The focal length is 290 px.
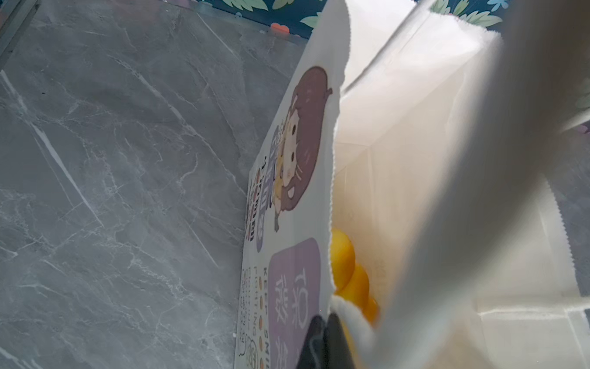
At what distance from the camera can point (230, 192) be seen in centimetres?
37.3

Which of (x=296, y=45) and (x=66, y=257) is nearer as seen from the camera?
(x=66, y=257)

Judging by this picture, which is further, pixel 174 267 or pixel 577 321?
pixel 174 267

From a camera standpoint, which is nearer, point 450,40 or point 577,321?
point 577,321

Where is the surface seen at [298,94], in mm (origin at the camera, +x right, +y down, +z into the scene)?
(2, -41, 141)

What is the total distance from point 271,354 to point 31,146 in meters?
0.35

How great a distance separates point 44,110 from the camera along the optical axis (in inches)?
13.98

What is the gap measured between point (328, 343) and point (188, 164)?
1.073 feet

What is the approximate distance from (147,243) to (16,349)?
122 mm

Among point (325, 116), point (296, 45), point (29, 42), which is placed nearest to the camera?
point (325, 116)

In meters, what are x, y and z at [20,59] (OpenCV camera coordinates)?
(-0.313, -0.137, 0.367)

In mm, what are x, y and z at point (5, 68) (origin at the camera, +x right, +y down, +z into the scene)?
(-322, -124, 360)

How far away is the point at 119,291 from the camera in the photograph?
32.0 centimetres

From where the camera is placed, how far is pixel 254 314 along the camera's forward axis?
0.657 ft

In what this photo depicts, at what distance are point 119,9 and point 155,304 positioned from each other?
1.187ft

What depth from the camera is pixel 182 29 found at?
427 mm

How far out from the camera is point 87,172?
34.6 centimetres

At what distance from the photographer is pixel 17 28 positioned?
0.39 metres

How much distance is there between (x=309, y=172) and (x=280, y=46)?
401mm

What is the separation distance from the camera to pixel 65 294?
310 mm

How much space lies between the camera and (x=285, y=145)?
15.1cm

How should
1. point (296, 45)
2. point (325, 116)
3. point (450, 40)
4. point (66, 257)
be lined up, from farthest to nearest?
1. point (296, 45)
2. point (66, 257)
3. point (450, 40)
4. point (325, 116)

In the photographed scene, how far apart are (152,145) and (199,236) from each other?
0.12 m
